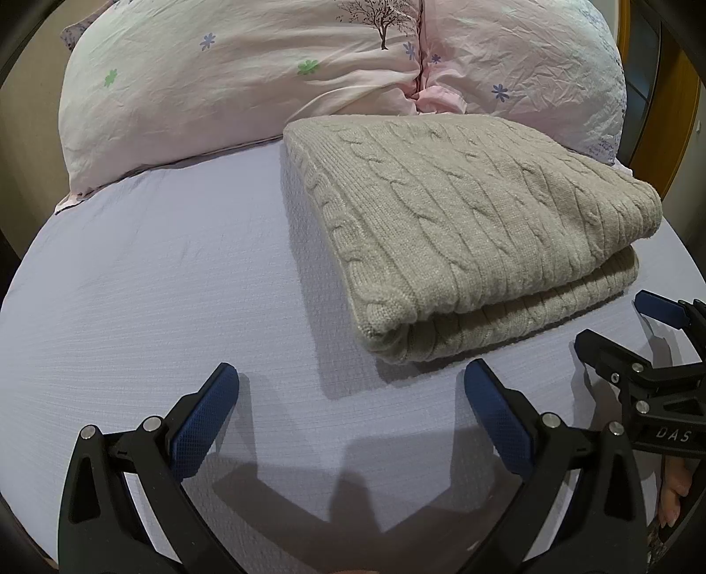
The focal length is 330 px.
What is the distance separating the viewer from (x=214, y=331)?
150mm

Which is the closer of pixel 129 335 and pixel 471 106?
pixel 129 335

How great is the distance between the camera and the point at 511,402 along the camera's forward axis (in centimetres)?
7.7

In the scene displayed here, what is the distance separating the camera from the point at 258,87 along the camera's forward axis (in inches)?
8.96

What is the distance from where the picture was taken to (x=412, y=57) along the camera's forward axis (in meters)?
0.253

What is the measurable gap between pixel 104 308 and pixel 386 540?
231 millimetres

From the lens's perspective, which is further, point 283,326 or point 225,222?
point 225,222

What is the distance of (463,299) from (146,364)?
0.551 ft

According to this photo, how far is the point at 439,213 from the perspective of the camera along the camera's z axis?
0.109 metres

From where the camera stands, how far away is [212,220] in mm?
205

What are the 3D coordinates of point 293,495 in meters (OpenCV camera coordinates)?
(-0.024, 0.082, 0.103)

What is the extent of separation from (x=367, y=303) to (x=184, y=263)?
0.510 feet

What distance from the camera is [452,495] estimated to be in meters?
0.100

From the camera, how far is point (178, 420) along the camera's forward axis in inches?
2.76

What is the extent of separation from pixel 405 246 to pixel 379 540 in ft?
0.384

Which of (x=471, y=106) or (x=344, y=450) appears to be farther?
(x=471, y=106)

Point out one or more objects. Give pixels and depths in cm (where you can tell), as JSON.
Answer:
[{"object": "lavender bed sheet", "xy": [154, 287], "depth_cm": 17.1}, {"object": "beige cable-knit sweater", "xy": [477, 238]}]

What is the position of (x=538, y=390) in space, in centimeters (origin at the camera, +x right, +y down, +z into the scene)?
(9.7, 4.6, 12.3)
